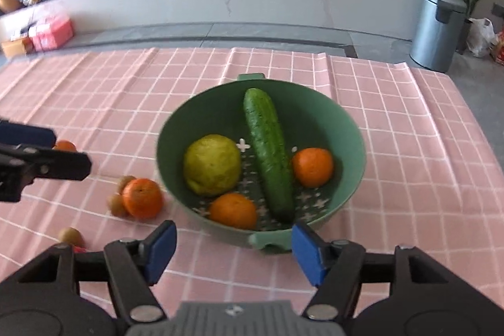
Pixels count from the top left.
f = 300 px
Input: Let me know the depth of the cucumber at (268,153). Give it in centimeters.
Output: About 29.9 cm from the camera.
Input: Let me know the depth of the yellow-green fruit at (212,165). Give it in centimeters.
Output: About 28.3 cm from the camera.
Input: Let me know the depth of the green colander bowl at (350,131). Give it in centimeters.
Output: About 28.3 cm from the camera.
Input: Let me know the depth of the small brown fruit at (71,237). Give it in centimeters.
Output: About 27.3 cm from the camera.
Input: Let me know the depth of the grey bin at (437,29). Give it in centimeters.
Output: About 108.9 cm from the camera.
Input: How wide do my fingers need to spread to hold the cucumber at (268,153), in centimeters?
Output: It's about 3.3 cm across.
